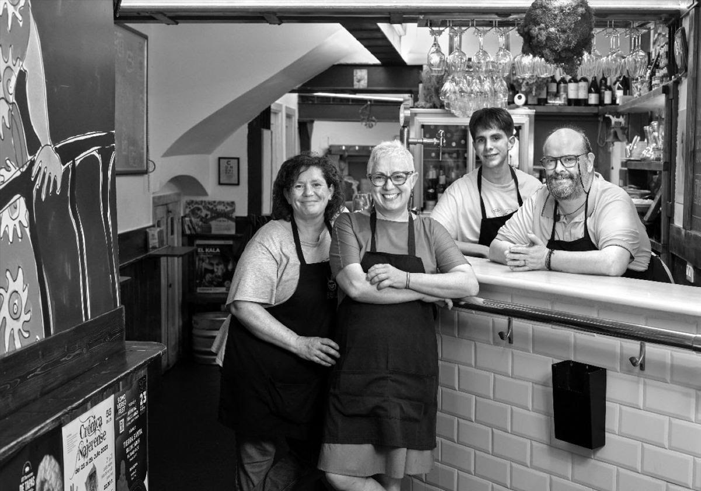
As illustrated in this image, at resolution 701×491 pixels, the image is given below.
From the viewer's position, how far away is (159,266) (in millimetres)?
6867

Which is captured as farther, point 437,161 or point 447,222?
point 437,161

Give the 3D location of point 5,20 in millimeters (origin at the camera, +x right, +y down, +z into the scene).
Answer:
(-775, -504, 1897)

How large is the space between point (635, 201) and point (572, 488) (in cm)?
325

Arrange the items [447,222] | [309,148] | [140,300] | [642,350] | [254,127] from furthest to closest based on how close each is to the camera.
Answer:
[309,148]
[254,127]
[140,300]
[447,222]
[642,350]

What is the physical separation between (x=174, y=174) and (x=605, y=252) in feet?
16.6

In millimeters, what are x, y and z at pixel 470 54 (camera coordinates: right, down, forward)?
(1169, -1857, 8227)

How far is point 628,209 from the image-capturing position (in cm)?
313

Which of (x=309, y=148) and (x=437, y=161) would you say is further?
(x=309, y=148)

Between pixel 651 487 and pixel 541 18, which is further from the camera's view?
pixel 541 18

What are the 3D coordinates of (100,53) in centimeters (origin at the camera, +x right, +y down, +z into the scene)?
(-71, -55, 242)

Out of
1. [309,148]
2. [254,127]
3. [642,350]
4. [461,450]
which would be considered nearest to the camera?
[642,350]

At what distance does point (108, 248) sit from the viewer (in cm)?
250

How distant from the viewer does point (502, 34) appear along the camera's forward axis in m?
4.34

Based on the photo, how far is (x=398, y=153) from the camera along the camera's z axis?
2.78m

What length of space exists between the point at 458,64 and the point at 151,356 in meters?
2.62

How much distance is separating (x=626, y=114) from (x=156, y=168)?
3812 mm

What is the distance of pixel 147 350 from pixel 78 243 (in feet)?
1.63

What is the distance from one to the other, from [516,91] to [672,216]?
93.7 inches

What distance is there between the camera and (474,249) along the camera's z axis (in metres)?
3.92

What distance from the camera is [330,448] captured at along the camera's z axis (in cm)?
269

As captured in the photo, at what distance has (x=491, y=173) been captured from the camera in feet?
13.3

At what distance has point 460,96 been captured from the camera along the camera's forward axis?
5.36 meters
